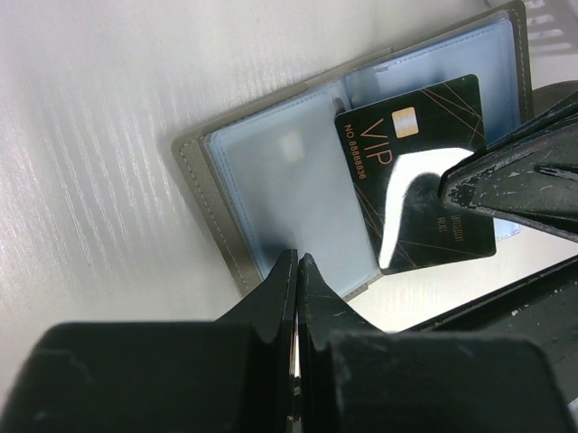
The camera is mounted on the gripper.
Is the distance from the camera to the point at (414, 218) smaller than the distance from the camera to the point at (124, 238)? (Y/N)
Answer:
N
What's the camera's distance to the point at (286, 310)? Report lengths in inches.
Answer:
3.4 inches
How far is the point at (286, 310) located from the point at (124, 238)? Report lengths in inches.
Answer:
2.9 inches
